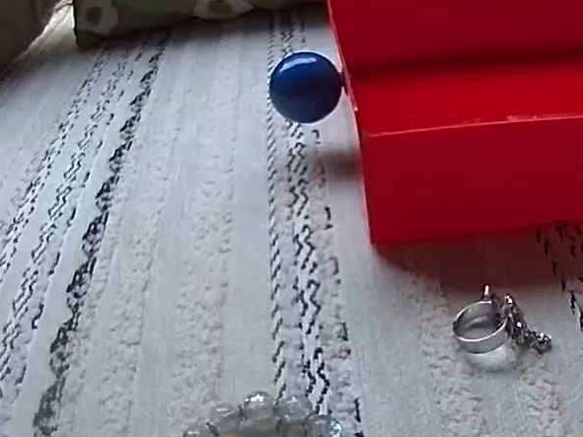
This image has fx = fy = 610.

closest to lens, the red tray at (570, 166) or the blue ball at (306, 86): the red tray
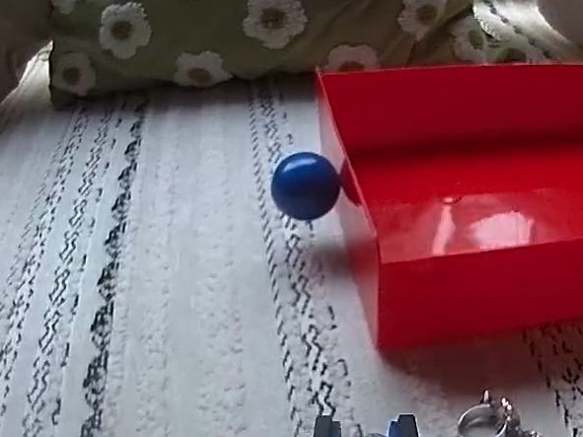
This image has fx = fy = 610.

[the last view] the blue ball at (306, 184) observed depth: 28.3cm
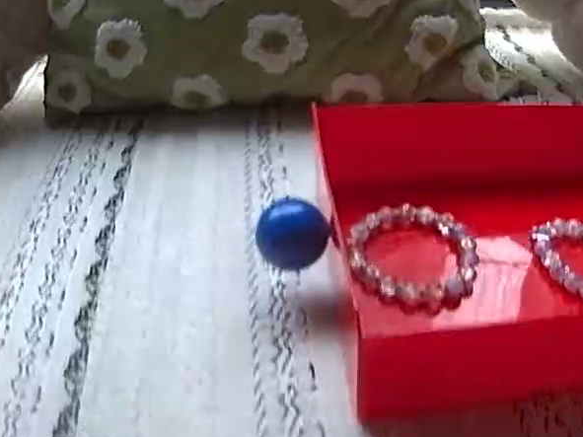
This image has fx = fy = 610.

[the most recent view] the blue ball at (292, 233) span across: 3.3cm
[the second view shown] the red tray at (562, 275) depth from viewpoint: 24.2cm
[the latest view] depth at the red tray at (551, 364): 23.1cm
